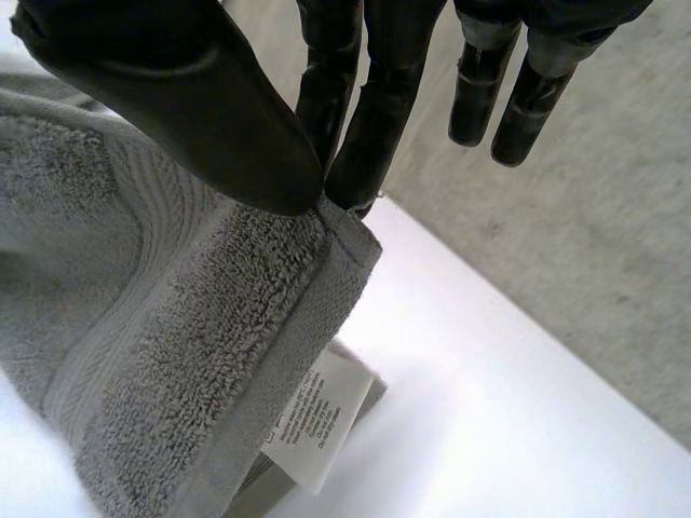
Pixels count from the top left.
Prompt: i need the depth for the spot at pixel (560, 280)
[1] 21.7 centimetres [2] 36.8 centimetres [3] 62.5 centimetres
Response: 3

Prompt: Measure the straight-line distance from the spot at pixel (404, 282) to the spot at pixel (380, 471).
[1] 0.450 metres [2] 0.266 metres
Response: 2

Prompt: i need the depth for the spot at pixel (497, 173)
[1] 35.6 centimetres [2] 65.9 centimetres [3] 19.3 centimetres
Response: 2

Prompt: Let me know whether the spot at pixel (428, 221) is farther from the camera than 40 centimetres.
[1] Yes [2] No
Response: 1

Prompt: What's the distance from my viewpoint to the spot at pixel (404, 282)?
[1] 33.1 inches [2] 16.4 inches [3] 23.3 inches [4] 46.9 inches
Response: 3

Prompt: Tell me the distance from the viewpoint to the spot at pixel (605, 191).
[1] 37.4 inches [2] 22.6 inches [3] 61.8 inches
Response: 2

